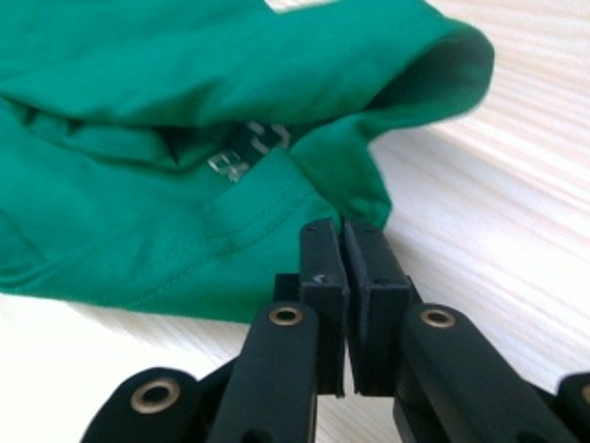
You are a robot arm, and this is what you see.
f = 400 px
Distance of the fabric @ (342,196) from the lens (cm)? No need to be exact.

15 cm.

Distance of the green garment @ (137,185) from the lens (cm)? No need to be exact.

18 cm.

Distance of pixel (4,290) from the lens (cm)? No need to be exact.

16 cm.

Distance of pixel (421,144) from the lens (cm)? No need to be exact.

17 cm.

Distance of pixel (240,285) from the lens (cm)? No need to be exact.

14 cm.

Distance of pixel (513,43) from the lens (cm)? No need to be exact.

19 cm.

